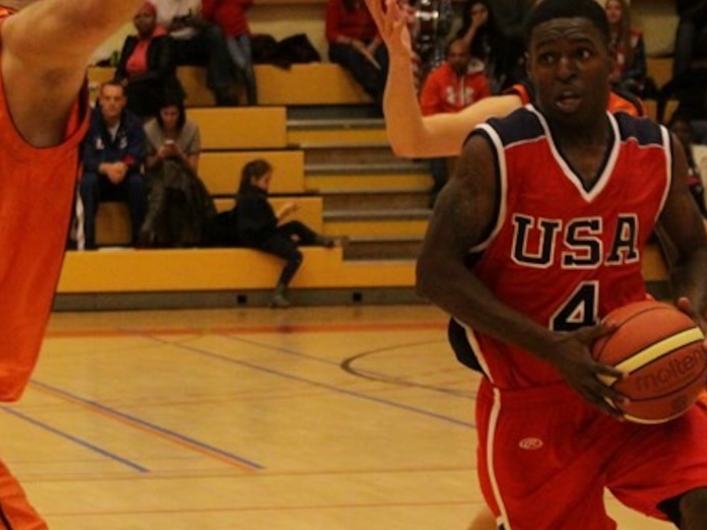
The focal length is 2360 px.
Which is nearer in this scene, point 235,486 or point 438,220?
point 438,220

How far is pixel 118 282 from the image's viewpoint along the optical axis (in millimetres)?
20194

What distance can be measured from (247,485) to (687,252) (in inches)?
182

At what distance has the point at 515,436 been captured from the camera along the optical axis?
5.20 metres

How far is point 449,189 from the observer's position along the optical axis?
511cm

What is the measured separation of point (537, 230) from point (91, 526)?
3.96 meters

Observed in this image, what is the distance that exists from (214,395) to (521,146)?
324 inches

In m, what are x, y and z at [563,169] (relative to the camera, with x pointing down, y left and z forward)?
(-0.21, -0.45, 5.11)

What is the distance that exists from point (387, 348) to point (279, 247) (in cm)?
432

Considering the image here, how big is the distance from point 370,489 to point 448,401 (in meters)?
3.35

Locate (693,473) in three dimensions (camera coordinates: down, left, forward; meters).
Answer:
(0.44, -0.71, 4.91)

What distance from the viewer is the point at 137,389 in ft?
44.8

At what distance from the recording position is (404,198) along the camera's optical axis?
22083 millimetres

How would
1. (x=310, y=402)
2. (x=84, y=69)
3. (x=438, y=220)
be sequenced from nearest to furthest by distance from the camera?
1. (x=84, y=69)
2. (x=438, y=220)
3. (x=310, y=402)

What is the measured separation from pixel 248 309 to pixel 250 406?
742 centimetres

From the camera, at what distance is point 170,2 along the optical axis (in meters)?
22.4

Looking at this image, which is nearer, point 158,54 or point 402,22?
point 402,22

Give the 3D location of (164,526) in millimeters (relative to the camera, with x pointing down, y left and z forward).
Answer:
(958, 692, 8693)

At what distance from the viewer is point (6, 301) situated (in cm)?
383

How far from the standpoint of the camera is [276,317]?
753 inches

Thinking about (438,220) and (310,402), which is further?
(310,402)

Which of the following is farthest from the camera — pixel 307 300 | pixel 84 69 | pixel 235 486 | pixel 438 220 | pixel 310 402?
pixel 307 300

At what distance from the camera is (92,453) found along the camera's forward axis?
10.8m
